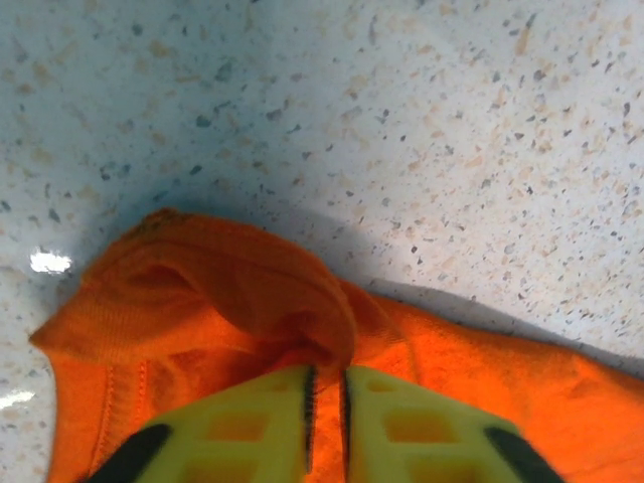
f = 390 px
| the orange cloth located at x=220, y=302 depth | 9.2 cm |
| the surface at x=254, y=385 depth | 7.7 cm |
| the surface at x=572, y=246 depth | 13.8 cm |
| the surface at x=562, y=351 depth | 16.0 cm |
